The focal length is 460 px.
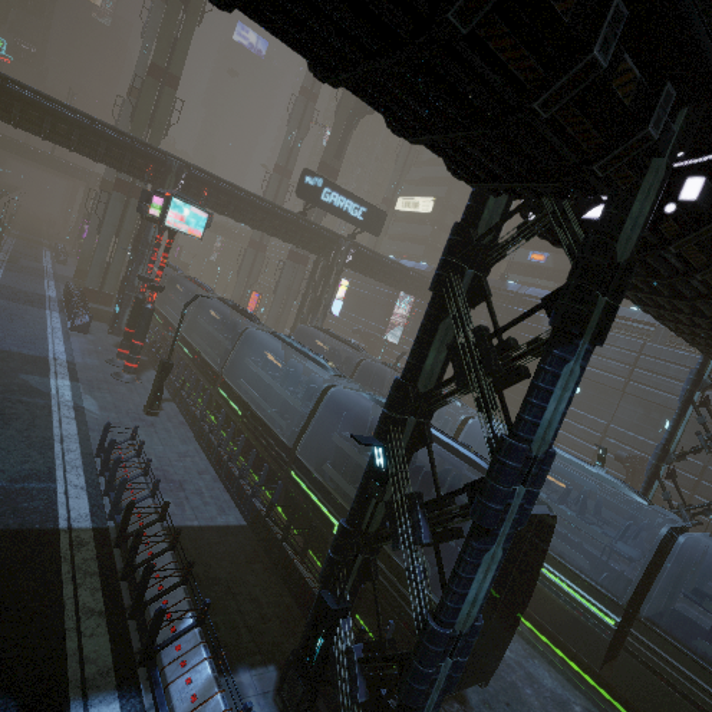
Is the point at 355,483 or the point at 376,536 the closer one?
the point at 376,536

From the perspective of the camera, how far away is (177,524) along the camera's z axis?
13357mm

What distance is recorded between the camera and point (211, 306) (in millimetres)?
29620

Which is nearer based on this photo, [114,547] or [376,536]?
[376,536]

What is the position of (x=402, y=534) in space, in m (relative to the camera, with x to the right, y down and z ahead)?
(0.80, 3.00, 7.66)

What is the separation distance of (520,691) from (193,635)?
9.88 m

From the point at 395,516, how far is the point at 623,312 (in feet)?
103

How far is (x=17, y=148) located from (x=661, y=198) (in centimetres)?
8507

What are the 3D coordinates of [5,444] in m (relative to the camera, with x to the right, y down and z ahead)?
(-10.60, 2.68, 14.37)

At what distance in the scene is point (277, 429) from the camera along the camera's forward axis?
62.0 ft

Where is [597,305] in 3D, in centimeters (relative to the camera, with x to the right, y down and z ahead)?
(348, -73, 646)

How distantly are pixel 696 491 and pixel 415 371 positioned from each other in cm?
2708

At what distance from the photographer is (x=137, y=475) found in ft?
45.1

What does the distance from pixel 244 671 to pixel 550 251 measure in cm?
4893

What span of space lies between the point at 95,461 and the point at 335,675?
1078cm

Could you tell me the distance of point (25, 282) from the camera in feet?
123

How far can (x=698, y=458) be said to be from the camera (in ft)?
87.2

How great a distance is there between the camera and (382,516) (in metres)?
9.12

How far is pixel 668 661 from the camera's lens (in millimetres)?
11909

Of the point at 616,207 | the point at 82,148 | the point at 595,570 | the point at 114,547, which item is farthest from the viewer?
the point at 82,148

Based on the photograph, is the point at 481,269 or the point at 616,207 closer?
the point at 616,207

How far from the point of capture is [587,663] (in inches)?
557

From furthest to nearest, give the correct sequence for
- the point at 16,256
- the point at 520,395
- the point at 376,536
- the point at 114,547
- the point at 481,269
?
the point at 16,256
the point at 520,395
the point at 114,547
the point at 376,536
the point at 481,269
